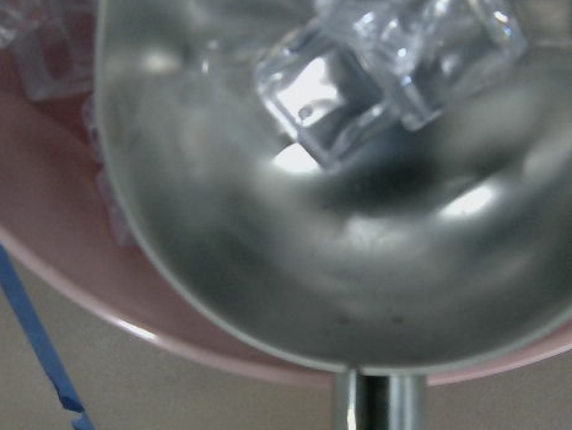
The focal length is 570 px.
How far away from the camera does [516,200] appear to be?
4.51 inches

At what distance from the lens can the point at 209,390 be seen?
0.243m

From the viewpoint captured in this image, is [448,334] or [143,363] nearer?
[448,334]

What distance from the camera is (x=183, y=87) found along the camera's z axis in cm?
12.3

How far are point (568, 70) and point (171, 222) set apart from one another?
8.5 cm

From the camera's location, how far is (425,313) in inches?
4.35

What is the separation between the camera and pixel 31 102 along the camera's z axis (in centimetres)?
14.9

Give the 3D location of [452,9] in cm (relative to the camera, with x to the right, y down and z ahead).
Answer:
(3.3, -4.1, 11.4)

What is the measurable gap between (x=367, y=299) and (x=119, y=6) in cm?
7.7

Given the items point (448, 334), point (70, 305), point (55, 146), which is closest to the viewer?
point (448, 334)

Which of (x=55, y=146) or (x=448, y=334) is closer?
(x=448, y=334)

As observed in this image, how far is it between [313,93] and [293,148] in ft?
0.040

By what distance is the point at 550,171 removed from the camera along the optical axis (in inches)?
4.43

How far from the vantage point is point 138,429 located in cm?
25.6

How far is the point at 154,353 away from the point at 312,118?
6.23 inches

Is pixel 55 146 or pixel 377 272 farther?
pixel 55 146

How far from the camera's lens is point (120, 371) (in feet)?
0.819

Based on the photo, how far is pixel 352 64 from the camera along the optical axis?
119 millimetres

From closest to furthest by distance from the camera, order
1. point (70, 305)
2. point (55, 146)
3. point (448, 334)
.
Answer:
point (448, 334)
point (55, 146)
point (70, 305)

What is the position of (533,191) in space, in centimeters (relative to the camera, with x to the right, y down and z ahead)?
(5.0, -0.5, 11.3)

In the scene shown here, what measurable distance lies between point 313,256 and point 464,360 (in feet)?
0.122

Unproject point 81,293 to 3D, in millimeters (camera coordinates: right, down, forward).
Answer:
(-46, 17, 129)

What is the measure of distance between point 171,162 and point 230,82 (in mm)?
22
